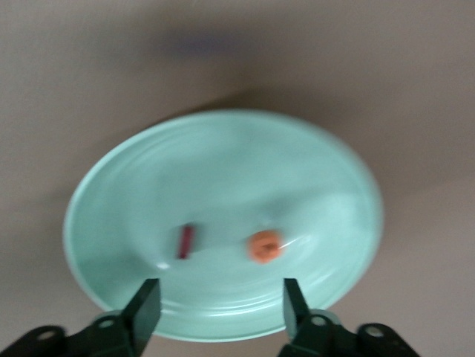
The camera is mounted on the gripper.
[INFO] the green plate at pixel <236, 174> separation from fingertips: 7 centimetres
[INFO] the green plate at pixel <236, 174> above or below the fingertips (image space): above
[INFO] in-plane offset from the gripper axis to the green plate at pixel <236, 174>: right: 1 centimetre, up: 7 centimetres
